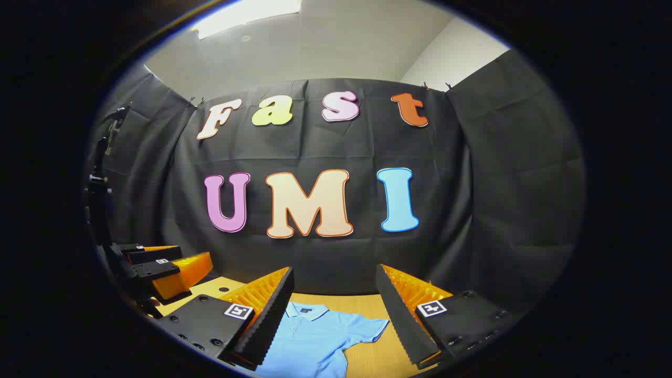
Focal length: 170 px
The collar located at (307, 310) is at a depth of 0.50 m.
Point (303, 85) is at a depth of 0.80 m.
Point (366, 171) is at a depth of 0.71 m.
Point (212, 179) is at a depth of 0.65 m.
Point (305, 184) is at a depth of 0.70 m.
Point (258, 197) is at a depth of 0.67 m.
